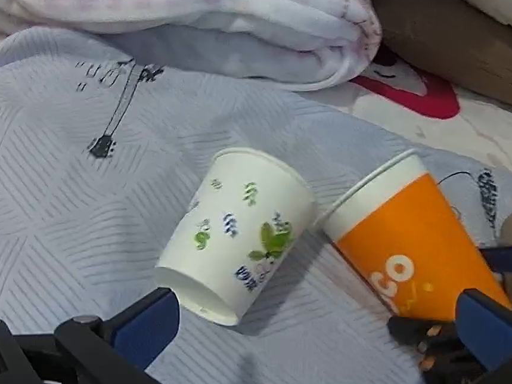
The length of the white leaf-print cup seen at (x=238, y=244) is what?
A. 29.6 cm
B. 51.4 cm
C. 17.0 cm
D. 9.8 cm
D

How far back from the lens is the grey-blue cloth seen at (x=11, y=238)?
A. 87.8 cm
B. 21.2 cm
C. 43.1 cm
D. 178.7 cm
B

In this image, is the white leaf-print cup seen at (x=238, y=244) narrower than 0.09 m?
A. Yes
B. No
A

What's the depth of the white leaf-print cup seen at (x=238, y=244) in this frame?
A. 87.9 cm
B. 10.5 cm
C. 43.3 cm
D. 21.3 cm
D

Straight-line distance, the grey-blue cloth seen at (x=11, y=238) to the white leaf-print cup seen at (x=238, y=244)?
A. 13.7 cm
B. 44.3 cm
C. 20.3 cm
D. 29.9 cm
A

